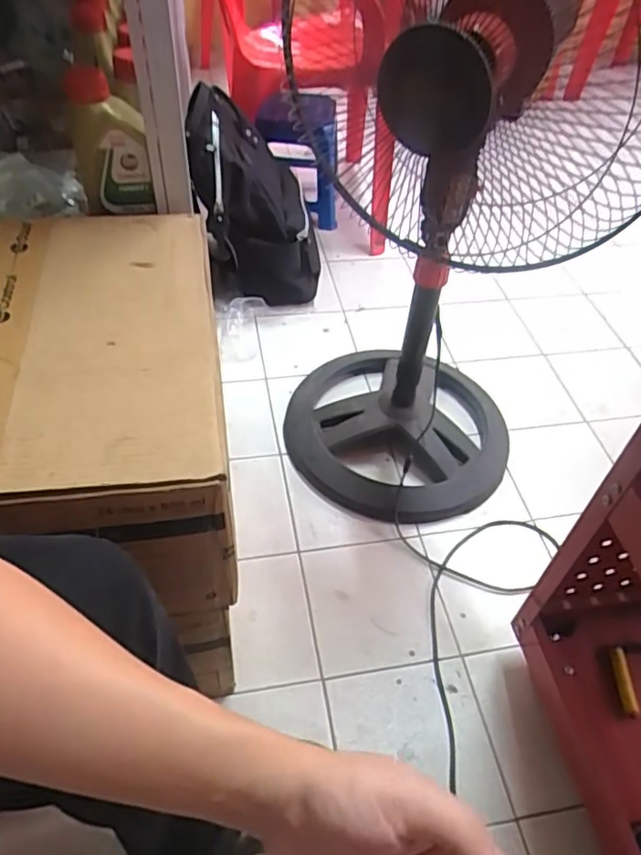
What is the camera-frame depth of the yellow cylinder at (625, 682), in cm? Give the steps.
Edges: (614, 647), (634, 718)
Physical span across the view: about 9.2 cm
Span in the image = sqrt((634 - 614)^2 + (718 - 647)^2) = 74 px
Focal length: about 610 px
Distance = focal length * physical span / span in the image = 610 * 9.2 / 74 = 75.8 cm
